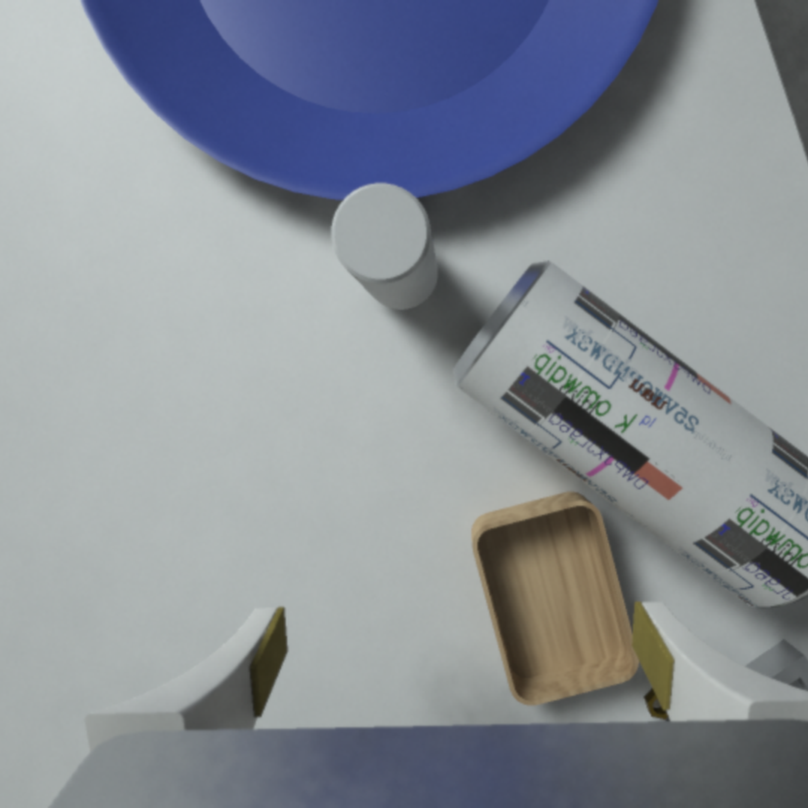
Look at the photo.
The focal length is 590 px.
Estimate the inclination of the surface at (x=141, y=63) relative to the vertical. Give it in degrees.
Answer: 65°
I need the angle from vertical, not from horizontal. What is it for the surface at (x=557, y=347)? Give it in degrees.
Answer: 87°
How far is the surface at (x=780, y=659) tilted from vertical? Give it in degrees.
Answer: 0°
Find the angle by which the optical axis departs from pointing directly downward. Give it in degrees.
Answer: 6°
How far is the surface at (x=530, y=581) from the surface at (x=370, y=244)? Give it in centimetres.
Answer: 14.1 centimeters
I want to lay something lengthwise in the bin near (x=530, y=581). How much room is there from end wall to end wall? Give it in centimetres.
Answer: 6.5 centimeters
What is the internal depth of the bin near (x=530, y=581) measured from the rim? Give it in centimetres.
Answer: 1.7 centimeters
